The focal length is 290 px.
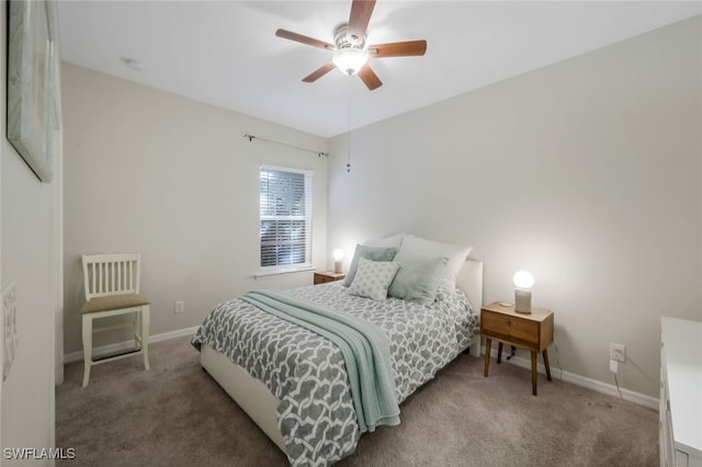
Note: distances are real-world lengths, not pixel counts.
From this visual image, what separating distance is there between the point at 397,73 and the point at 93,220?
3.05 metres

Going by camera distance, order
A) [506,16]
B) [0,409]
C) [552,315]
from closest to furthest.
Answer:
[0,409]
[506,16]
[552,315]

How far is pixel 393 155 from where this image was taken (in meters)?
3.68

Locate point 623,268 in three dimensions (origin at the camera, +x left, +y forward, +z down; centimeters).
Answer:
(-201, 217, 26)

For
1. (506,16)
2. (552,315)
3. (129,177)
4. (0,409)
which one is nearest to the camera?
(0,409)

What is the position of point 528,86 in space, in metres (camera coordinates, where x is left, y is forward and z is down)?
(-1.57, 2.61, -1.31)

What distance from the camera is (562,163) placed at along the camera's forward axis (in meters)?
2.43

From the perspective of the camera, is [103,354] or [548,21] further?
[103,354]

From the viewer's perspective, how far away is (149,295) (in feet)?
9.80

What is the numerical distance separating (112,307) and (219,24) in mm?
2262

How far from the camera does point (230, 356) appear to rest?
202 cm

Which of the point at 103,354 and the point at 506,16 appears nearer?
the point at 506,16

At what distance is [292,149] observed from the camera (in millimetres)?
4117

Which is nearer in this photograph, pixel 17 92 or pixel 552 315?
pixel 17 92

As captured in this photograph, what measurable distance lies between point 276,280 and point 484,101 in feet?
10.6

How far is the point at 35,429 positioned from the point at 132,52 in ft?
8.75

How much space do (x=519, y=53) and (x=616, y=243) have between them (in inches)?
64.9

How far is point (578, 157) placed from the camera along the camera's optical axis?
7.72 feet

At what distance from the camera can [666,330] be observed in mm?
1600

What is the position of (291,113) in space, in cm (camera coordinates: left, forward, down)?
(73, 359, -147)

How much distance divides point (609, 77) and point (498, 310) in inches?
77.5

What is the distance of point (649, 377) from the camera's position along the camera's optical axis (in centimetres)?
207

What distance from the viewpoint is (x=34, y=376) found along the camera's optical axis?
791 mm
